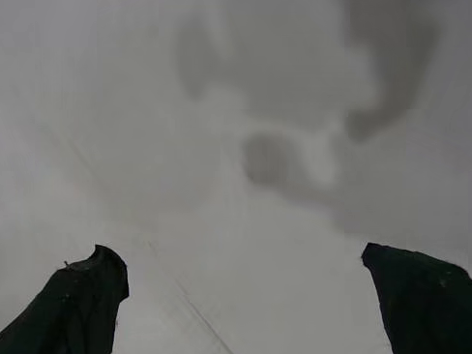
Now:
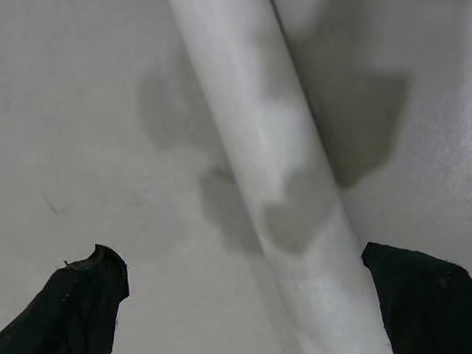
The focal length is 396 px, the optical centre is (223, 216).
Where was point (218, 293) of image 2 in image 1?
hidden
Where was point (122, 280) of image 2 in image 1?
on the gripper
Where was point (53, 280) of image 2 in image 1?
on the gripper
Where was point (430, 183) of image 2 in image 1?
out of view
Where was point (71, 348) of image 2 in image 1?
on the gripper
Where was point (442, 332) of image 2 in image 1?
on the gripper
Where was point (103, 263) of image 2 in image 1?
on the gripper
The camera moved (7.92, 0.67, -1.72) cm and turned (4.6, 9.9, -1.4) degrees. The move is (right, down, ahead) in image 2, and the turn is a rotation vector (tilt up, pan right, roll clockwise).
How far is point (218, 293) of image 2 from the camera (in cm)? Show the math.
Same point in image 1: hidden, so can't triangulate
Depth by eye ≈ 21.0 cm
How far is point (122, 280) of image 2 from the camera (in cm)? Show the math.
Same point in image 1: it moves with the camera, so can't triangulate
Depth by eye ≈ 10.2 cm
